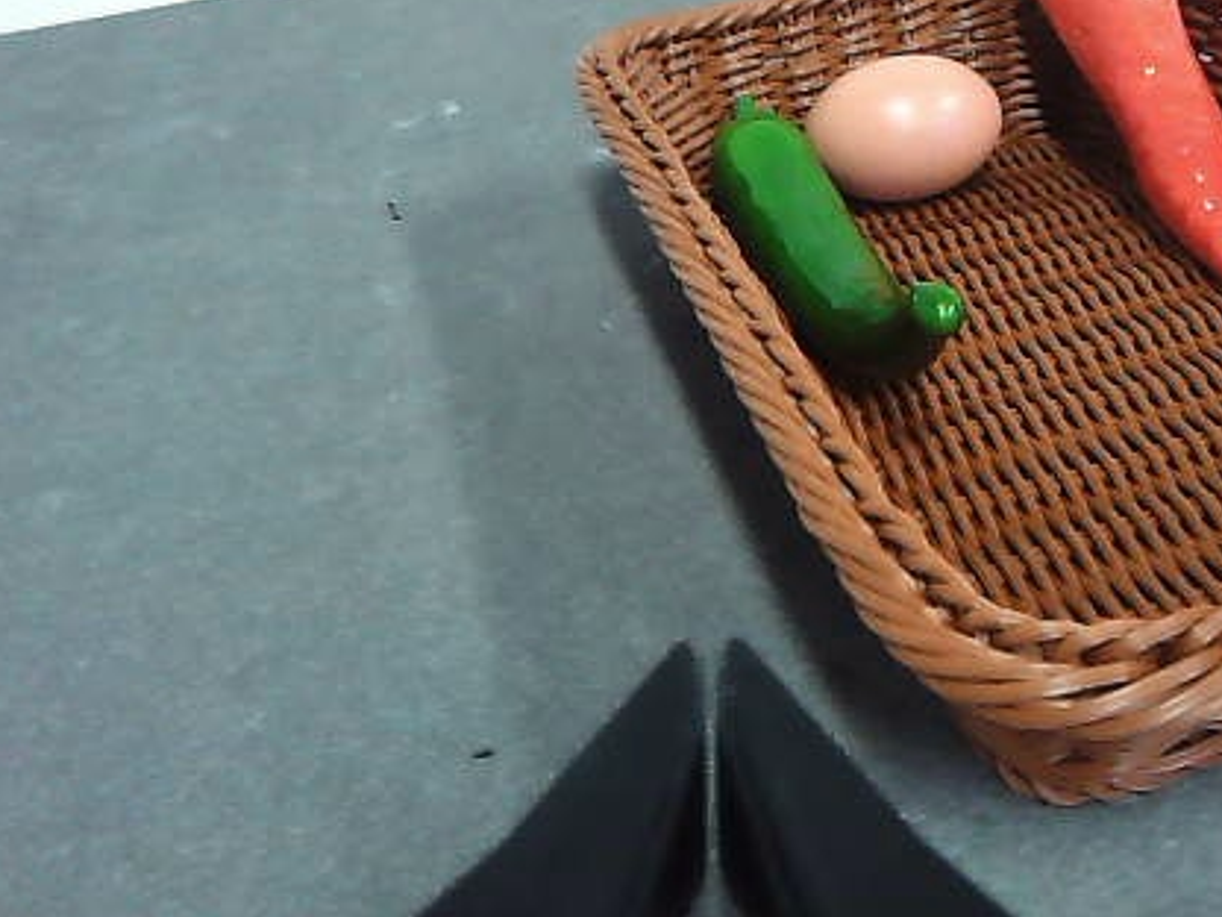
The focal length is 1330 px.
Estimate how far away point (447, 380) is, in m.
0.381
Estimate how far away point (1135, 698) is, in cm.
18.6
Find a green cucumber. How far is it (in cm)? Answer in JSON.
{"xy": [815, 239], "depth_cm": 35.0}
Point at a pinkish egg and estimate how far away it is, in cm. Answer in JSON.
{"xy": [903, 130], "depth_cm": 39.1}
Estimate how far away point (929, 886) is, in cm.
8.0
